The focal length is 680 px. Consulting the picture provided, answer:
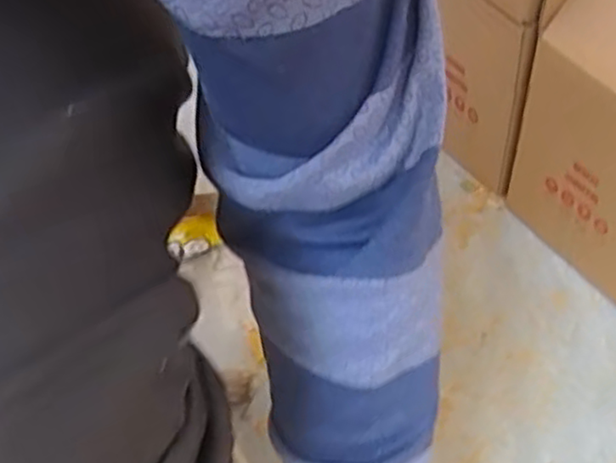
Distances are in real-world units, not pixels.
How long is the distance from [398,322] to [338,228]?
0.045 m

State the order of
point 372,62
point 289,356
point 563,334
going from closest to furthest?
point 372,62 → point 289,356 → point 563,334

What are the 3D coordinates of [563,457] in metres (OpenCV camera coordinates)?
(0.238, 0.213, 0.595)

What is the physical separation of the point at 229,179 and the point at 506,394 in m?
0.458

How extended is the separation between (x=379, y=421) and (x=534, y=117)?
0.468 meters

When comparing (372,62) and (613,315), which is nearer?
(372,62)

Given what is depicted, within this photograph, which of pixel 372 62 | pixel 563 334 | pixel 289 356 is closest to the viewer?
pixel 372 62

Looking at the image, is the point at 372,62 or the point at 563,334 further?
the point at 563,334

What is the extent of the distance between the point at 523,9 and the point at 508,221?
0.843 ft

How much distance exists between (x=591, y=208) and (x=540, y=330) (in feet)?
0.452

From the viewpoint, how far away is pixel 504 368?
2.158 feet

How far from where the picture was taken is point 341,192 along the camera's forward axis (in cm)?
25.7

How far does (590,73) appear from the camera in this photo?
22.55 inches

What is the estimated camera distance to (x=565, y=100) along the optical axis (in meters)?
0.614

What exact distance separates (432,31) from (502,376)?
18.88 inches

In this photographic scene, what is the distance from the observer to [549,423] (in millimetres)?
621

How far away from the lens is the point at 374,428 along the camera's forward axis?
283mm

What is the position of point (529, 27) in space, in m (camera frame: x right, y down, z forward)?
(0.205, -0.188, 0.613)

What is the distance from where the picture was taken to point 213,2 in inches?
8.86

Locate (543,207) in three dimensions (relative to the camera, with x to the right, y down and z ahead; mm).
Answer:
(258, -27, 718)

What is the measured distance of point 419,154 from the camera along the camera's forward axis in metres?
0.260

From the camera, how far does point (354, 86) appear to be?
24.1 centimetres

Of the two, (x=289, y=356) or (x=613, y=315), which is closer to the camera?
(x=289, y=356)
